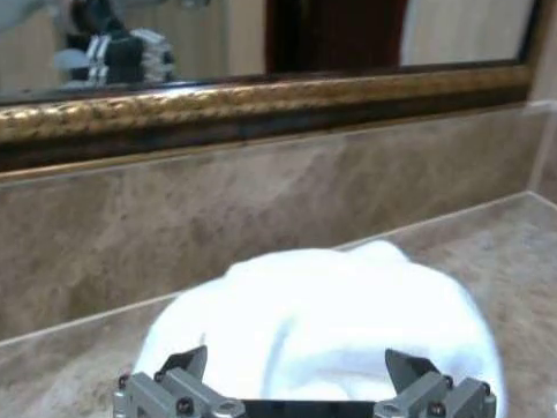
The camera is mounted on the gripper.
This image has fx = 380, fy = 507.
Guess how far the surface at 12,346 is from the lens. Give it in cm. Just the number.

37.2

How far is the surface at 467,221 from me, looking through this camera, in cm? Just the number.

59.4

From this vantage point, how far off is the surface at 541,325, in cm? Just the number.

43.7

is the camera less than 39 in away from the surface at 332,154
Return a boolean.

true

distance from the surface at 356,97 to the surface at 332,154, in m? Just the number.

0.058

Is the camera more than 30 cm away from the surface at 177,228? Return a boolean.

true

